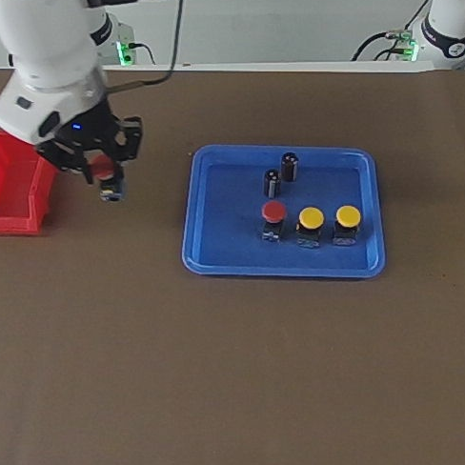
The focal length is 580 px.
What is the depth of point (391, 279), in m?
0.97
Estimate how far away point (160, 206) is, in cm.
104.4
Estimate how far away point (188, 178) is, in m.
1.06
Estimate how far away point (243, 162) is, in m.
1.10
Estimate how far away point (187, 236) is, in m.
0.98
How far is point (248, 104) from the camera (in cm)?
119.0
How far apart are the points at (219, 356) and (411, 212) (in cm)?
42.1
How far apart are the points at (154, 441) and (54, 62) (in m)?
0.53
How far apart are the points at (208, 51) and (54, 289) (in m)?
1.24
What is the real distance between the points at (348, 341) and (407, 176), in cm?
34.6
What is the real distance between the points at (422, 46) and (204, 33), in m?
0.85
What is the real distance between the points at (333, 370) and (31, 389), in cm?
44.4
